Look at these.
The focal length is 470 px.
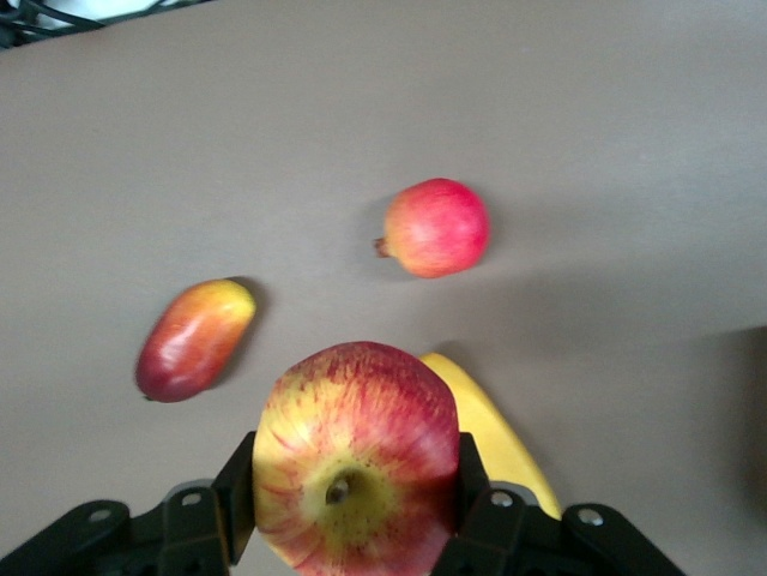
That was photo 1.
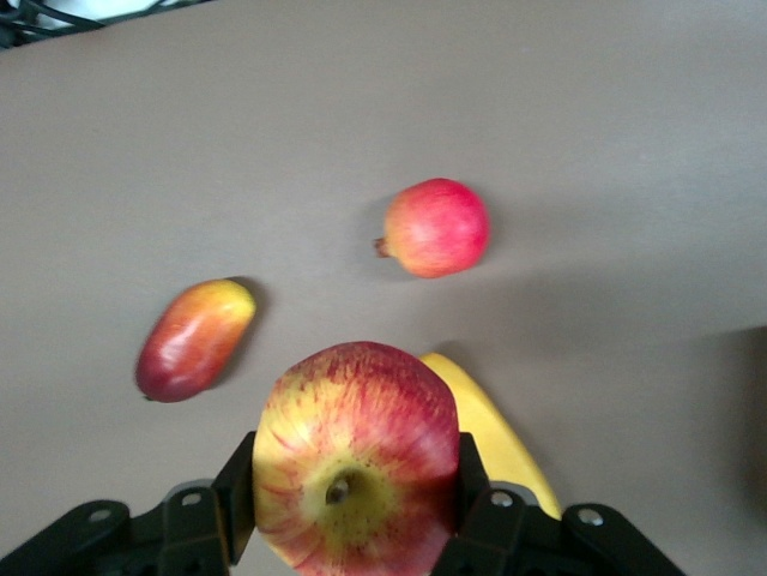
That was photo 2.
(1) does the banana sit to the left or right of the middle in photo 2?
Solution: right
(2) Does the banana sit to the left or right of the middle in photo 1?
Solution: right
